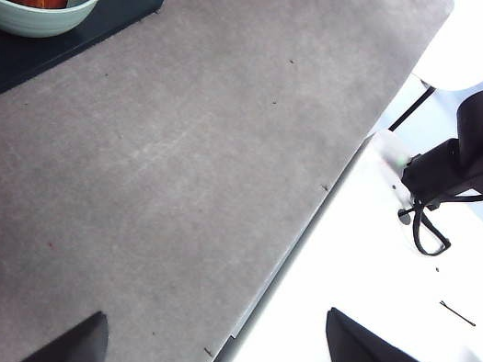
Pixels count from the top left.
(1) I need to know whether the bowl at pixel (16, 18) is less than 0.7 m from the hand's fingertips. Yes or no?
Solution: Yes
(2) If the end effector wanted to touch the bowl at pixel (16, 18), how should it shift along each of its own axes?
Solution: Left 0.140 m, up 0.101 m, forward 0.214 m
